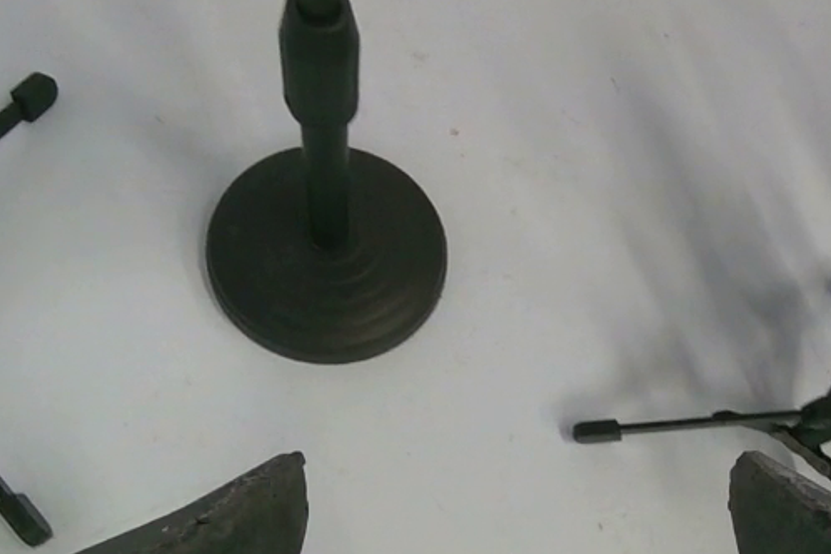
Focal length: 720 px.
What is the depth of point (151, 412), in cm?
30.2
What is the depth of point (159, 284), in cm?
32.1
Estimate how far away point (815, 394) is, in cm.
37.8
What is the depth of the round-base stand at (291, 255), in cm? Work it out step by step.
Actual span: about 10.7 cm
Edge pixels: (206, 253), (446, 259)
Span in pixels = sqrt((446 - 206)^2 + (259 - 253)^2) = 240 px
Depth = focal length * actual span / span in pixels = 720 * 10.7 / 240 = 32.1 cm
